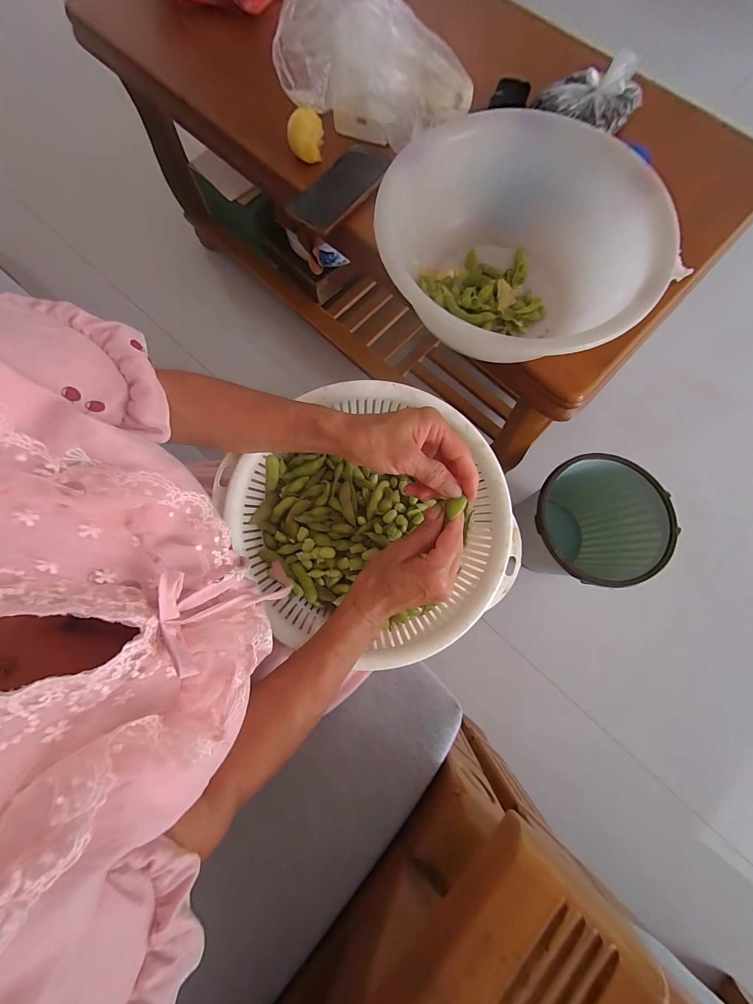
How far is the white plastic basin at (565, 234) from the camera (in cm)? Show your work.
Opposite edges: (374, 234), (679, 234)
Real size ≈ 37.3 cm
Size in pixels = 679 − 374 = 305 px
Focal length ≈ 340 px
Distance = focal length × real size / size in pixels = 340 × 37.3 / 305 = 41.6 cm
